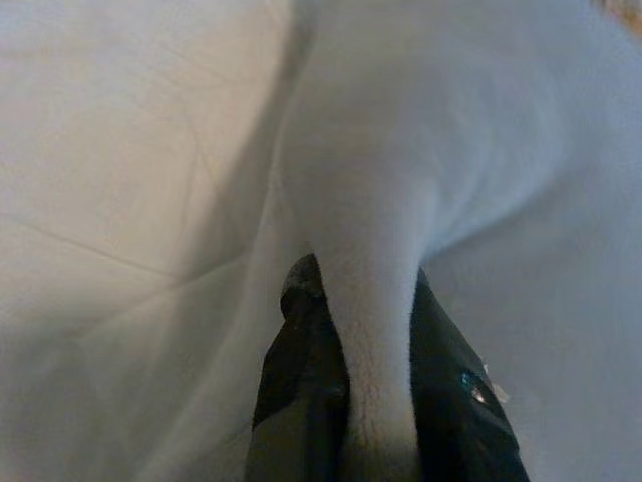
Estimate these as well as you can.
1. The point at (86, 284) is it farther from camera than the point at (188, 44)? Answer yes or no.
no
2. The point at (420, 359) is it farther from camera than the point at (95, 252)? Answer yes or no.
no
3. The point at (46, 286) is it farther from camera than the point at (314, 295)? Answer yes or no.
yes
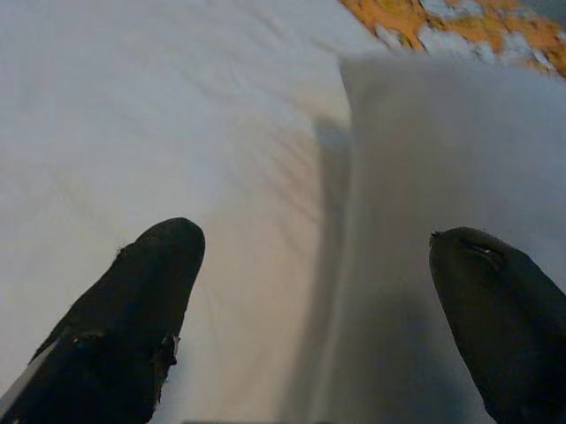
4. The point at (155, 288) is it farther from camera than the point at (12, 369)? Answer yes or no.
no
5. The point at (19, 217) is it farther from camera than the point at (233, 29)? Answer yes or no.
no
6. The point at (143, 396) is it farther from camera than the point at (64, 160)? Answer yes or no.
no
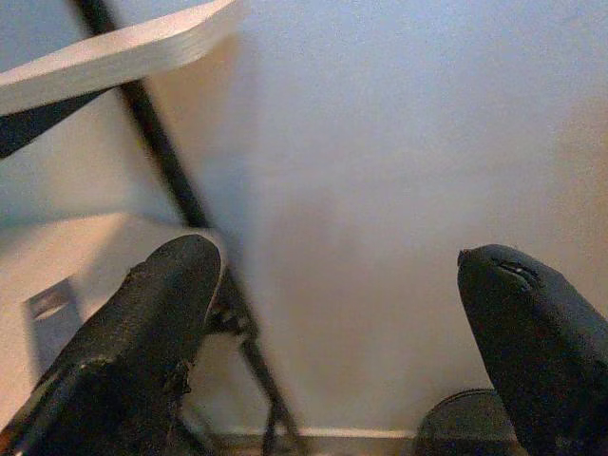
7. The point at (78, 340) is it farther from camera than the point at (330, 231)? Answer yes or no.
no
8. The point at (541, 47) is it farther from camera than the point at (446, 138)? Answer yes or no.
no
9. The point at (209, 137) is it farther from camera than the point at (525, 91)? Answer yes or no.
yes
